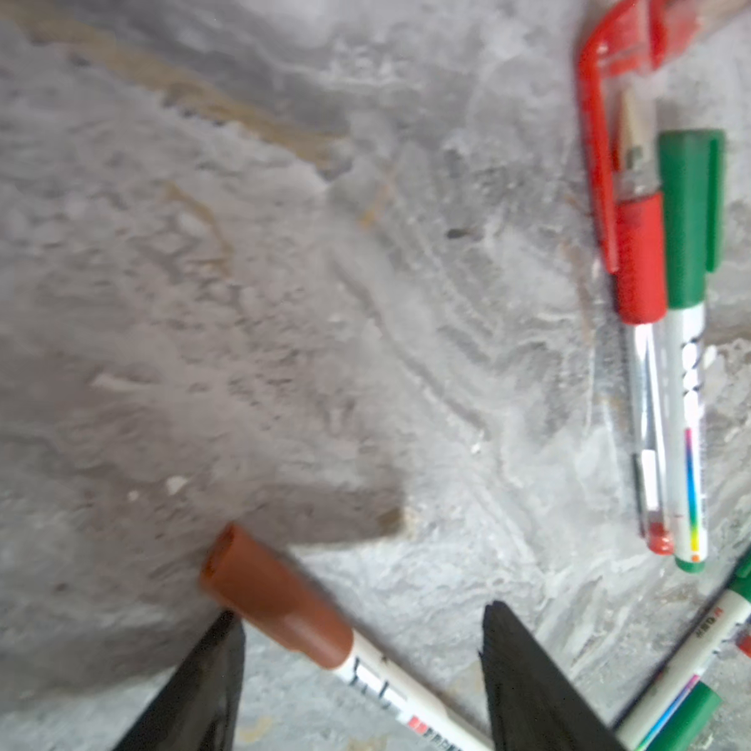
Prompt: Please work out how wide the green cap at column 689, row 149 is. (Unit: mm) Just the number.
Response: 15

